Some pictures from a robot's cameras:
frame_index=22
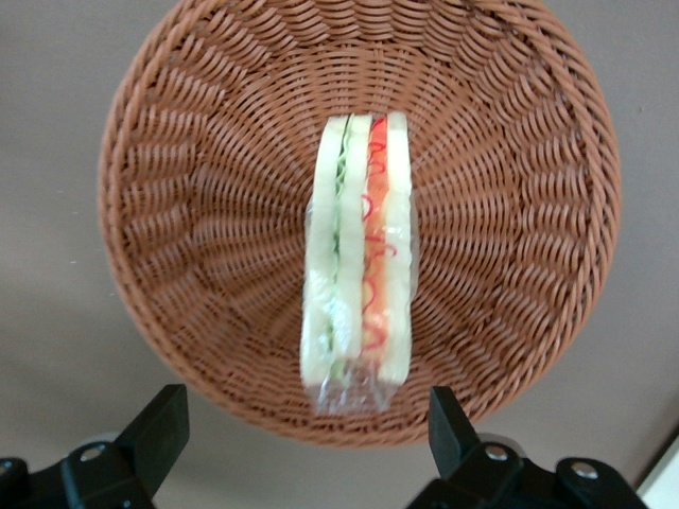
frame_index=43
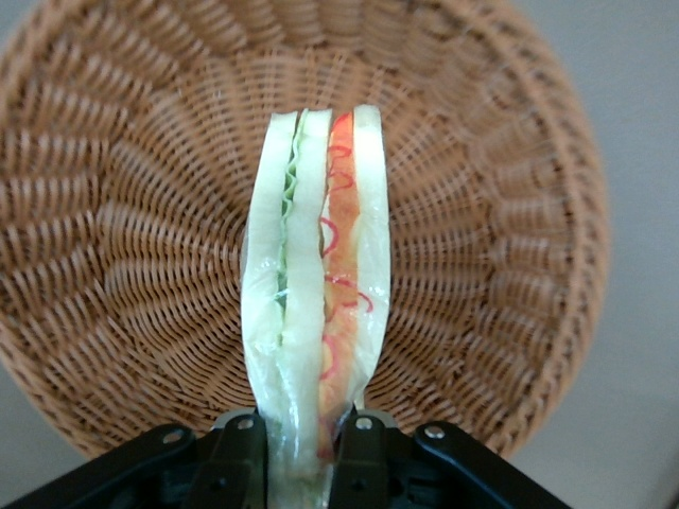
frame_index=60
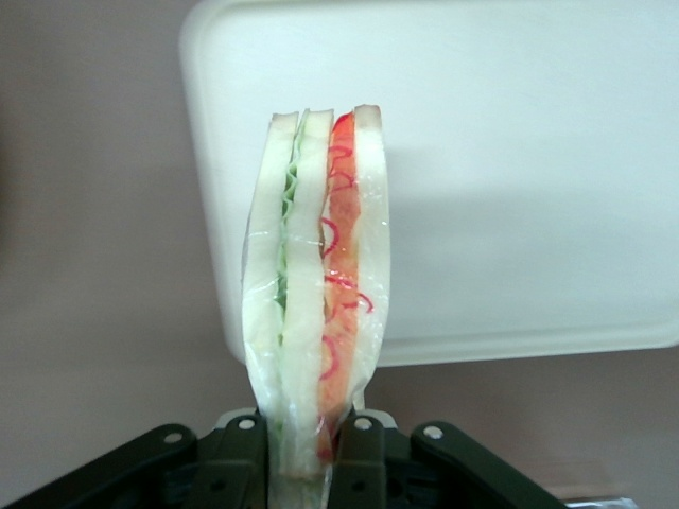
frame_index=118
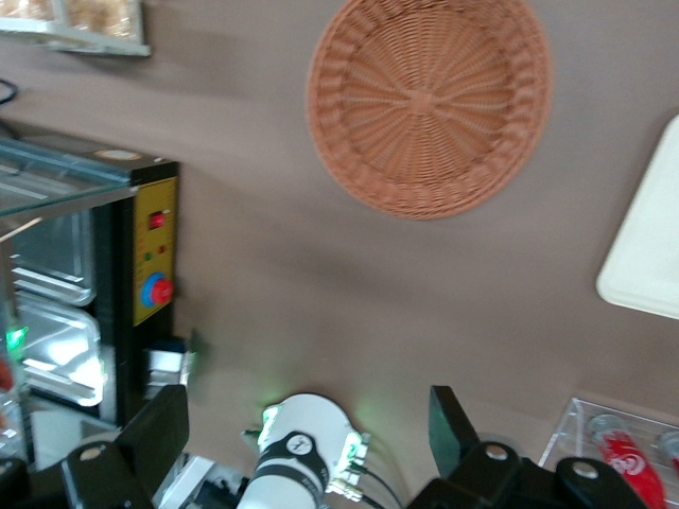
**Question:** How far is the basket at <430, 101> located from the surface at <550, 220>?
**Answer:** Approximately 23.1 cm.

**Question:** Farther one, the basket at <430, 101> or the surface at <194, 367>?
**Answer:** The surface at <194, 367>.

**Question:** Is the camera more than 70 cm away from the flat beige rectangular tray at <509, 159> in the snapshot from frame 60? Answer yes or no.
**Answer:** No.

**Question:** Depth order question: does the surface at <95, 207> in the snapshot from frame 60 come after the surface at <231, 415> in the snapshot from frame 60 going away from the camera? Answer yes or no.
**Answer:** Yes.

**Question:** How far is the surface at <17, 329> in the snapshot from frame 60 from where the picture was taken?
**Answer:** Approximately 32.3 cm.

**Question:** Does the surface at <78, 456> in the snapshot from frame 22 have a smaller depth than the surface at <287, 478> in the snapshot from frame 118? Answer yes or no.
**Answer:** Yes.

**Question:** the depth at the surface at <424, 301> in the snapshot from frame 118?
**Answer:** Approximately 64.4 cm.

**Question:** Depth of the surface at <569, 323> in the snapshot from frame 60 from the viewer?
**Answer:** Approximately 32.9 cm.

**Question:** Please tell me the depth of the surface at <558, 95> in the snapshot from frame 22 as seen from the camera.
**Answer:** Approximately 20.9 cm.

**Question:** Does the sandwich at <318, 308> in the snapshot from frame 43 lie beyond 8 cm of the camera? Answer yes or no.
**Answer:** Yes.

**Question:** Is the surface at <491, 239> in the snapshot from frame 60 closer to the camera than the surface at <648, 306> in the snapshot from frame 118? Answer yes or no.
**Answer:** Yes.

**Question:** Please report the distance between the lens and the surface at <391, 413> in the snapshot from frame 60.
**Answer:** Approximately 35.5 cm.

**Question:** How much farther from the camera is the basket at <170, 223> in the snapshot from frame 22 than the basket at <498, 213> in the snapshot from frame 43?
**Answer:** 5.8 cm.

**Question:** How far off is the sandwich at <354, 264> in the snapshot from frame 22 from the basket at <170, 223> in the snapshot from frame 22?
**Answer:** Approximately 14.6 cm.

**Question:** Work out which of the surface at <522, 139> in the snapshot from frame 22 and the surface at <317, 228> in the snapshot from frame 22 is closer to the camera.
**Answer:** The surface at <317, 228> in the snapshot from frame 22.

